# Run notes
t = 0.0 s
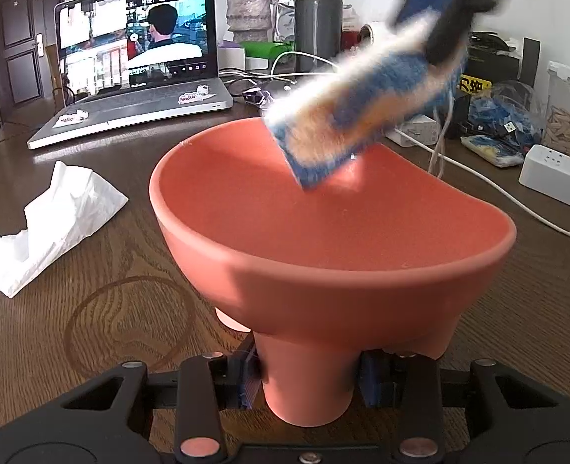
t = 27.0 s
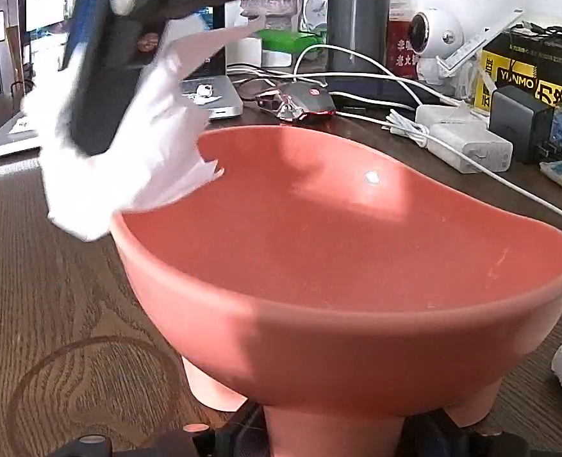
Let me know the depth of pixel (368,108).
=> approx. 0.532 metres
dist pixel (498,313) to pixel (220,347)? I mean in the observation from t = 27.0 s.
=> approx. 0.050 metres
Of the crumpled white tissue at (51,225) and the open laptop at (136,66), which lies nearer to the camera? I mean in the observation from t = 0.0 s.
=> the crumpled white tissue
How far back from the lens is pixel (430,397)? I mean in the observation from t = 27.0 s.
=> approx. 0.083 metres
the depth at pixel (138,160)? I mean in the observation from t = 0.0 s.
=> approx. 0.368 metres
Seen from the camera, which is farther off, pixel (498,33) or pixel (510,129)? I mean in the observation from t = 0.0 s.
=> pixel (498,33)
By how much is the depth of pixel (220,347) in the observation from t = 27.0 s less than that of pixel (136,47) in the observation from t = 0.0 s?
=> 0.530 metres
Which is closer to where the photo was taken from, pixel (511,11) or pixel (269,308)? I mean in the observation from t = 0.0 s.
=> pixel (269,308)
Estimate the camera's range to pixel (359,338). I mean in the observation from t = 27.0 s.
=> approx. 0.073 metres
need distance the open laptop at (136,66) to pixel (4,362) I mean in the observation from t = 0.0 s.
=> approx. 0.636 metres
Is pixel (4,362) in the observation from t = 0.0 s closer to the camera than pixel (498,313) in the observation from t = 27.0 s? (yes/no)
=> no
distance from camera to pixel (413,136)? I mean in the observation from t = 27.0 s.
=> approx. 0.419 metres
